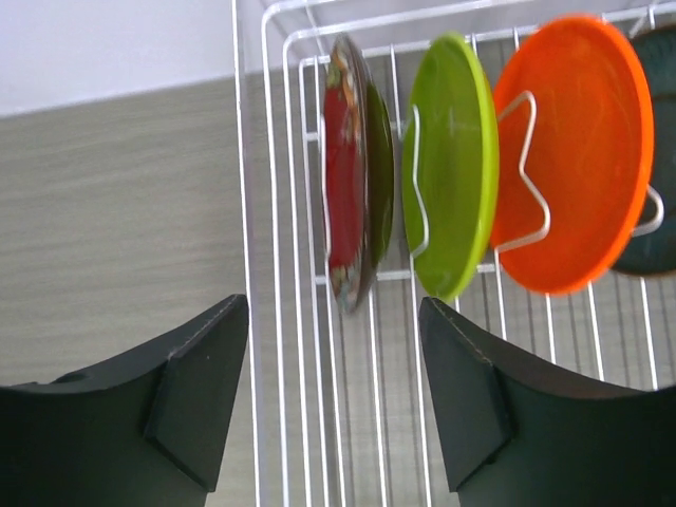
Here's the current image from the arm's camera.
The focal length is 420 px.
how far the dish rack at column 345, row 437 from gripper fingers
Measure in centimeters. A rough figure will do. Don't use digits. Answer: Twenty centimetres
Compute the distance between the fingertips and the green plate at column 451, row 95. Measure in centimeters. A rough figure will do. Don't use digits. Answer: Thirteen centimetres
How much reach is still needed along the approach axis to get level with the orange plate at column 589, row 157? Measure in centimeters. A rough figure will do. Don't use digits. Answer: Eight centimetres
Lateral offset direction of the orange plate at column 589, row 157 relative to the TCP: left or right? Answer: Right
